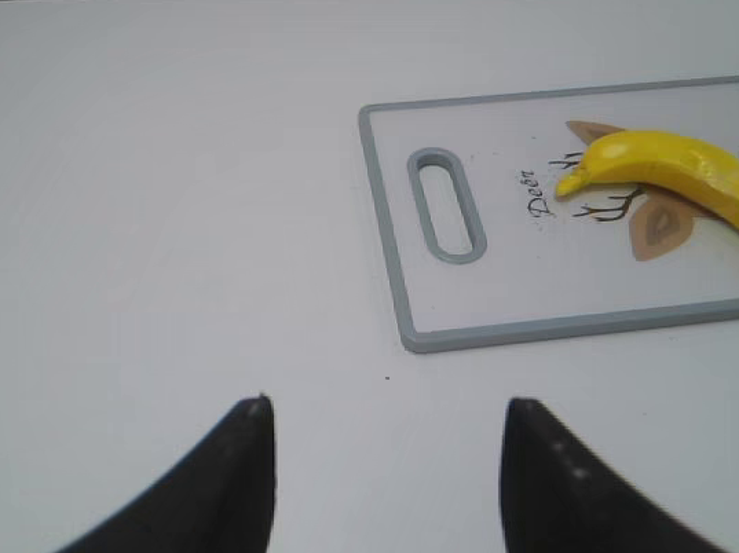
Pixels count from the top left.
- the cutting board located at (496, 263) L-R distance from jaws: right by 74 mm
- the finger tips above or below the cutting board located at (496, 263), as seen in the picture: below
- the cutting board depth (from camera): 436 mm
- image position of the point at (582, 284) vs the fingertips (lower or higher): higher
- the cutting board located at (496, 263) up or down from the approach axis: down
